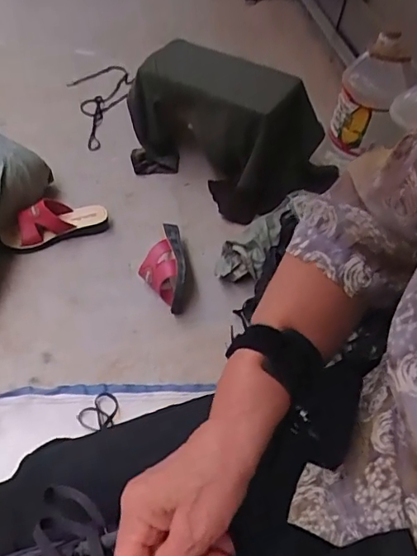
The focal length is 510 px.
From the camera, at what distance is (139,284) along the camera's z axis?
1.085 metres

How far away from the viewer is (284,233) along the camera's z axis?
3.614 feet

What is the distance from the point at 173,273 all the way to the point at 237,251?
15.2cm

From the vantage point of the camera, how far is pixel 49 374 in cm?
92.6

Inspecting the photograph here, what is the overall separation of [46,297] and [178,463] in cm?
81.0

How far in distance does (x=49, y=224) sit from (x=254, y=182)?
0.478m

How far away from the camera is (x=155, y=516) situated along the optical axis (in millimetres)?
291

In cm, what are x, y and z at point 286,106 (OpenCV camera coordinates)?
(17.6, -39.0, 118.2)

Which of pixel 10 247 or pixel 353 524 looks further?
pixel 10 247

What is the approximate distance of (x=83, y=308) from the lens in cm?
103.7

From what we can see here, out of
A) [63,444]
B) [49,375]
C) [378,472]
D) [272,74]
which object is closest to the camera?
[378,472]

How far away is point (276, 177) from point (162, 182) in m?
0.299

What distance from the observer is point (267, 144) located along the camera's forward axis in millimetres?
1185

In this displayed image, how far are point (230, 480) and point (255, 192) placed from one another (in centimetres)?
98.9

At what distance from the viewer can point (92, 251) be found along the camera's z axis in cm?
114.9

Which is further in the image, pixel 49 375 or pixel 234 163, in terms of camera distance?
pixel 234 163

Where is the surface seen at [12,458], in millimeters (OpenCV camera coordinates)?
(-317, 293, 820)

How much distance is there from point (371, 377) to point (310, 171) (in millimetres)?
992

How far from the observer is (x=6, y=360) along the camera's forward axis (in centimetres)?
93.6

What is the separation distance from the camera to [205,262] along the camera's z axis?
1.134 metres

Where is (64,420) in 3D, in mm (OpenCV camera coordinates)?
(-244, 242, 863)

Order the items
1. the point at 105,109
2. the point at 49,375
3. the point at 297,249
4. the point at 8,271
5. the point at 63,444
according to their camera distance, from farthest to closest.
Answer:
the point at 105,109 → the point at 8,271 → the point at 49,375 → the point at 63,444 → the point at 297,249

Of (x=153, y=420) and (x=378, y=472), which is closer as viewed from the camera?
(x=378, y=472)
